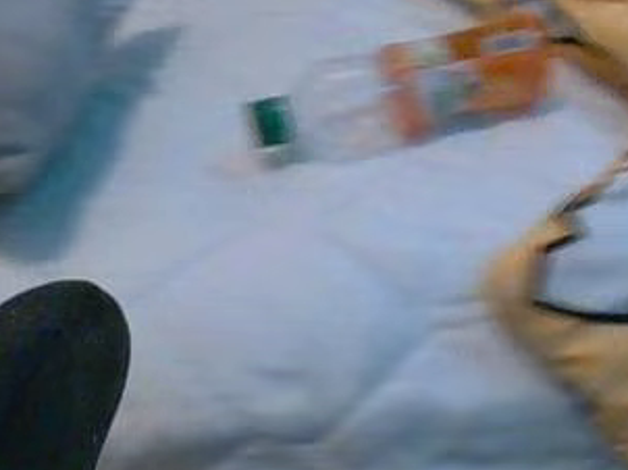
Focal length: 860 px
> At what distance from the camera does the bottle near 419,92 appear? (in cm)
47.4
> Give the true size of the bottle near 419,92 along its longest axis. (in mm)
173
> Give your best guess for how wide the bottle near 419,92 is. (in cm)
5.6
